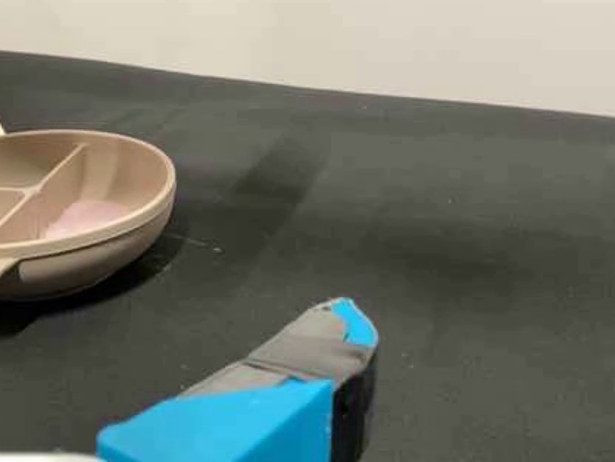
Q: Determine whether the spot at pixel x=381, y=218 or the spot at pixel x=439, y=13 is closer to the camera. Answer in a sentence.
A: Comparing the spot at pixel x=381, y=218 and the spot at pixel x=439, y=13, the smaller distance from the camera belongs to the spot at pixel x=381, y=218.
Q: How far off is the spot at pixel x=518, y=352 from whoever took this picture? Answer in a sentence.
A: The spot at pixel x=518, y=352 sits 31.2cm from the camera.
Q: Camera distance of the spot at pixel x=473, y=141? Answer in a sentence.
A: Seen from the camera, the spot at pixel x=473, y=141 lies at a depth of 54.1cm.
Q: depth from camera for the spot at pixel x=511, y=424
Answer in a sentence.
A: The distance from the camera to the spot at pixel x=511, y=424 comes out to 27.3cm.
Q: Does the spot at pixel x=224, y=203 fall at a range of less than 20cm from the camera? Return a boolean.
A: false
